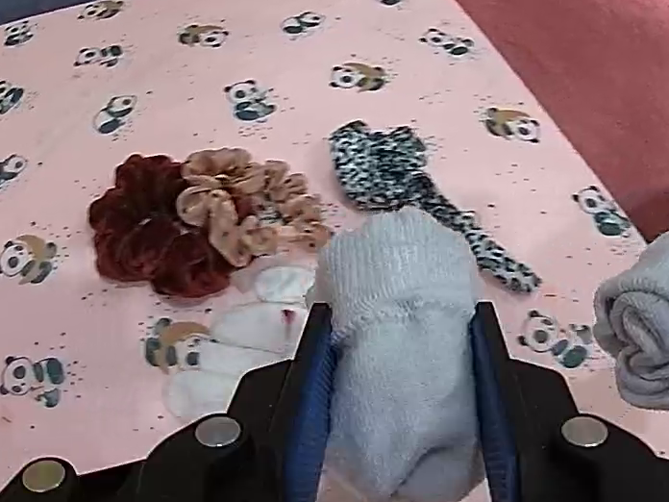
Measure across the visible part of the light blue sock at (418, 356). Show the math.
Physical size ~ 2.4 cm
Opposite edges: (338, 358), (470, 355)
Apparent size = sqrt((470 - 338)**2 + (358 - 355)**2) = 132 px
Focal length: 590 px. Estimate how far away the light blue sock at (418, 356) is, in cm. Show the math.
Depth = focal length * physical size / apparent size = 590 * 2.4 / 132 = 10.7 cm
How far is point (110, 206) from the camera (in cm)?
26.0
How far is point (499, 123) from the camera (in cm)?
36.0
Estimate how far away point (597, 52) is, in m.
0.486
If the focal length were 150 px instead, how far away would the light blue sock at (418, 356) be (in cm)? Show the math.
Depth = focal length * physical size / apparent size = 150 * 2.4 / 132 = 2.7 cm
